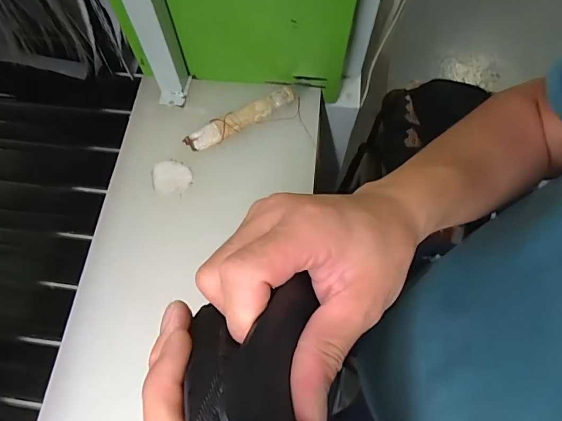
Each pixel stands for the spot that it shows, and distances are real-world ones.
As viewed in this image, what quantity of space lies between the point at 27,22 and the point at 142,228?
30.4cm

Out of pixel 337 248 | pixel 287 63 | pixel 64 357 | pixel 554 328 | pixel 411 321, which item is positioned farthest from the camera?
pixel 287 63

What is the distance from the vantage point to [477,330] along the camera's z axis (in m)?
0.282

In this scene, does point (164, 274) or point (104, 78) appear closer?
point (164, 274)

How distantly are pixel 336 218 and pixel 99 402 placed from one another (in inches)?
14.11

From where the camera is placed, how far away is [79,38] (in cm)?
48.4

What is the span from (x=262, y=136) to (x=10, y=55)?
35.3 cm

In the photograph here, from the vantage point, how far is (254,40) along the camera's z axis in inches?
18.82

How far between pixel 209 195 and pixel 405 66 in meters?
1.327

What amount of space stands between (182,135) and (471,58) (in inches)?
51.53

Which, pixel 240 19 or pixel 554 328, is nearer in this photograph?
pixel 554 328

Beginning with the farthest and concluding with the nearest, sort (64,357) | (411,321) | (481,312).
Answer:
(64,357)
(411,321)
(481,312)

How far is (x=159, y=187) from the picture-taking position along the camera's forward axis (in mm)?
448

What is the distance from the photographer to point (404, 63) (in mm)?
1534

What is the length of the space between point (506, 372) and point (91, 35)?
1.787ft

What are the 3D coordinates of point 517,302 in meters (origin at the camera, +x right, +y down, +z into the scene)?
(0.152, 0.059, 0.261)

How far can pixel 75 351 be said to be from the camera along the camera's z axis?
411mm

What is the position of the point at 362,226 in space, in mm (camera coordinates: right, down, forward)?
(41, 8, 201)

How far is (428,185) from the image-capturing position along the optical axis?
0.266 meters

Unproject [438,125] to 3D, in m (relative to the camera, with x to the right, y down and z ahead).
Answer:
(0.292, -0.158, 0.744)

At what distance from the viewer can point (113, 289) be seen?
0.435 metres

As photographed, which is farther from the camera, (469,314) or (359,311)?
(469,314)

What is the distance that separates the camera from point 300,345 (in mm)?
185
